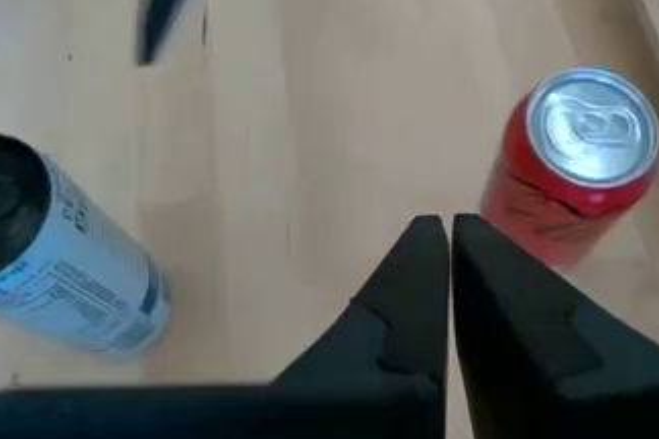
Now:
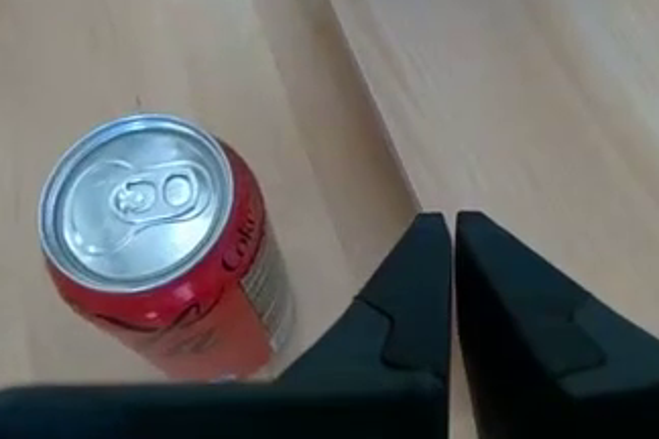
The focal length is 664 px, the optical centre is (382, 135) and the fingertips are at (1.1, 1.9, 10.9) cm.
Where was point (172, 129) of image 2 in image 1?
[610, 82]
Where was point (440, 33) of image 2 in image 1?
out of view
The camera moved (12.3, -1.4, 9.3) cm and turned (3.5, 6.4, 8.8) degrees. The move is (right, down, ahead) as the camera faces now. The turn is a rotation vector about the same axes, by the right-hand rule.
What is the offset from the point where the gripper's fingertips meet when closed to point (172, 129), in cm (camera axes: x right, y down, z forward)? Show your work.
Same point in image 1: (610, 82)
Lens distortion: small
Corrected for the turn = (610, 82) rotated by (-3.5, -6.4, -8.8) degrees = (522, 96)
Disparity in x = 522 − 172 = 350 px
Pixels from centre = 522 − 382 = 140 px
Depth = (focal length × move right − pixels from centre × move ahead) ÷ disparity = (664 × 12.3 − 140 × 9.3) ÷ 350 = (8167.2 − 1302) ÷ 350 = 6865.2 ÷ 350 = 19.6 cm
Right of the camera = (x − centre x) × depth ÷ focal length = (172 − 382) × 19.6 ÷ 664 = -6.2 cm
Down from the camera = (y − centre y) × depth ÷ focal length = (129 − 135) × 19.6 ÷ 664 = -0.2 cm
From the fingertips = (right, down, depth) − fingertips = (-6.2, -0.2, 19.6) − (1.1, 1.9, 10.9) = (-7.3, -2.1, 8.7) cm
Between the fingers? no
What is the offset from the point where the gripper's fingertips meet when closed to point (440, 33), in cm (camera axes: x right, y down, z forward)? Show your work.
Same point in image 1: out of view, so can't triangulate
Estimated depth ≈ 32.2 cm
Right of the camera = (x − centre x) × depth ÷ focal length = (440 − 382) × 32.2 ÷ 664 = 2.8 cm
Down from the camera = (y − centre y) × depth ÷ focal length = (33 − 135) × 32.2 ÷ 664 = -4.9 cm
From the fingertips = (right, down, depth) − fingertips = (2.8, -4.9, 32.2) − (1.1, 1.9, 10.9) = (1.7, -6.8, 21.3) cm
Between the fingers? no
